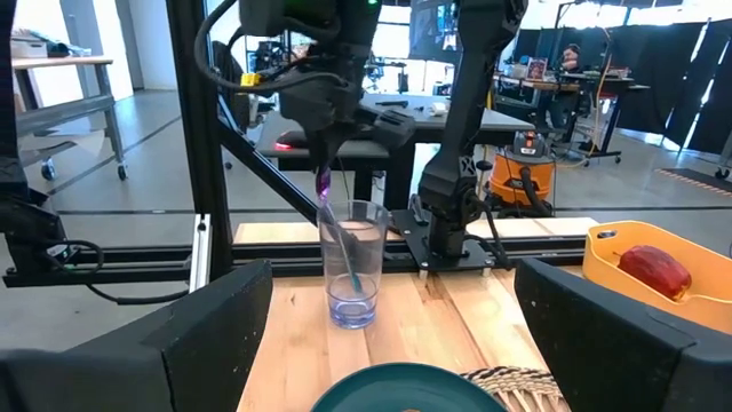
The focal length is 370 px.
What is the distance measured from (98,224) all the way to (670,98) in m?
6.071

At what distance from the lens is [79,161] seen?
322.7 centimetres

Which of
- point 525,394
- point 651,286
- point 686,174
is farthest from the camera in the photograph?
point 686,174

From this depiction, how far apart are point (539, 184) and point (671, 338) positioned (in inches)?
122.60

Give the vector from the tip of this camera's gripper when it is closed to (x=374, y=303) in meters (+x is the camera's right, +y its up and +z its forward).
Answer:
(0.003, -0.104, 0.363)

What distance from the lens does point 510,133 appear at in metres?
1.060

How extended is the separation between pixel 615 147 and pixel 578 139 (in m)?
0.748

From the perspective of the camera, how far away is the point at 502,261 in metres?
0.600

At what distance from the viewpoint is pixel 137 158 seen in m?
3.705

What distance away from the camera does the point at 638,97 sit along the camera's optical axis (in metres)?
4.596

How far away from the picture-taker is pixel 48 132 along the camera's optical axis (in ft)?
9.017

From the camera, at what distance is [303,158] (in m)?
0.970

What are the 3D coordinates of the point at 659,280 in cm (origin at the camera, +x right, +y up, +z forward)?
(42.2, -10.4, 52.0)

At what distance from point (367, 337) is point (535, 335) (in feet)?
1.258

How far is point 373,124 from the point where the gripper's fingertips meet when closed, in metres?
0.284

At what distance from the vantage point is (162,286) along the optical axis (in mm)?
536

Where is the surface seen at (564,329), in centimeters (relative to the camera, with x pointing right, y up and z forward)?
(4.7, -2.8, 8.5)

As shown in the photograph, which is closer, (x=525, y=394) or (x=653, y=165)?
(x=525, y=394)

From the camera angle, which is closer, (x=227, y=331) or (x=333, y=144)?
(x=227, y=331)

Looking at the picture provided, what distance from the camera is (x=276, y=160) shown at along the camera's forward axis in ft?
3.235

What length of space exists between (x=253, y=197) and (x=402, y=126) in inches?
103.25

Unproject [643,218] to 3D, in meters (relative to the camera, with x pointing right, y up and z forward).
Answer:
(2.232, -0.079, 2.913)

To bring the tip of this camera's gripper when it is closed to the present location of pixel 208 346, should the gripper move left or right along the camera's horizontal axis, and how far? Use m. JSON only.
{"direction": "left", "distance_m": 0.040}

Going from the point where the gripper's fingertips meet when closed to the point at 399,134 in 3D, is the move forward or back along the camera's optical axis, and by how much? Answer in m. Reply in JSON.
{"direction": "forward", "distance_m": 0.260}

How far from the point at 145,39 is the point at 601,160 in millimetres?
6290

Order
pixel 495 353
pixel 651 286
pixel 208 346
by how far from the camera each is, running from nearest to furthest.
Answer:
pixel 208 346 → pixel 495 353 → pixel 651 286

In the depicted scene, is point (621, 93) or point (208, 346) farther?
point (621, 93)
